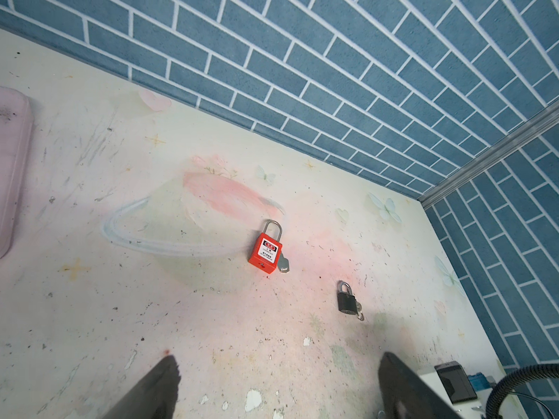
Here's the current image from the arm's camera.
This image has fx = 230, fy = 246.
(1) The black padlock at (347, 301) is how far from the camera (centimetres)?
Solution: 38.2 cm
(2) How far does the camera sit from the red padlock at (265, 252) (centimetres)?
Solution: 34.3 cm
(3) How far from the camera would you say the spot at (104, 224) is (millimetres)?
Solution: 278 mm
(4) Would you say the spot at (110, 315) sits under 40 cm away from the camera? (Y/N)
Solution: Y
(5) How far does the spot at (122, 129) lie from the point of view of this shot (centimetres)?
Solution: 36.6 cm
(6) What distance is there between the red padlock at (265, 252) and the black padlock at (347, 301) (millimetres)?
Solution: 163 mm
